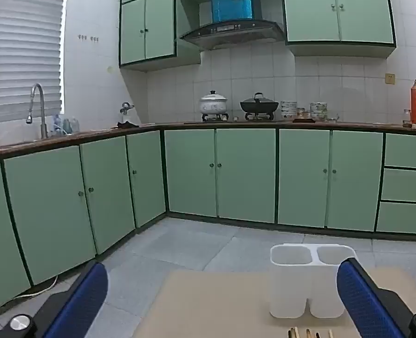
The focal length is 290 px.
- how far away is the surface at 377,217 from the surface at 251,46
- 1.76 m.
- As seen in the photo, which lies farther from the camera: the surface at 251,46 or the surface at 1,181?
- The surface at 251,46.
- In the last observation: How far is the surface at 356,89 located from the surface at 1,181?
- 2.49 m.
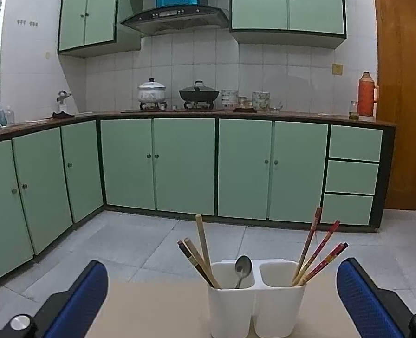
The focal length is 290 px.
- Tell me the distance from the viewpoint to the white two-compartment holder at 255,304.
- 0.39 m.
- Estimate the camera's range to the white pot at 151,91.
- 2.13 m.
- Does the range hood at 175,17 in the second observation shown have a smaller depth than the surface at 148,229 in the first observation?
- Yes.
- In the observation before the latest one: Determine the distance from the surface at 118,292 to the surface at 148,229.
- 0.85 m.
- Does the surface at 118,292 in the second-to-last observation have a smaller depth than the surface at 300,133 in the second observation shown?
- Yes.
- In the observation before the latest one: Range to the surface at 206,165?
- 2.17 m.
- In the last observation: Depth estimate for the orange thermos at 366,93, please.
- 1.72 m.
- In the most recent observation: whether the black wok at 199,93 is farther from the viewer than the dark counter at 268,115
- Yes.
